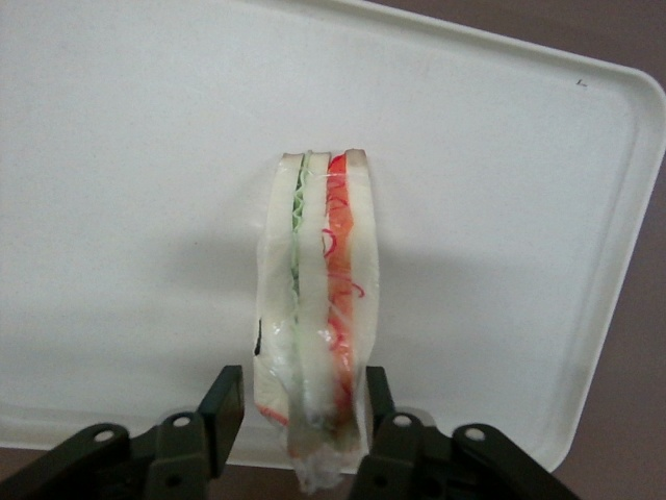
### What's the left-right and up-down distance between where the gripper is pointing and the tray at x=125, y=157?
3.8 in left and 3.7 in up, roughly.

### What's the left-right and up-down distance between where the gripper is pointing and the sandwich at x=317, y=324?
0.2 in right and 1.0 in up, roughly.

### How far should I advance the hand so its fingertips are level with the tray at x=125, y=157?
About 2.5 in.

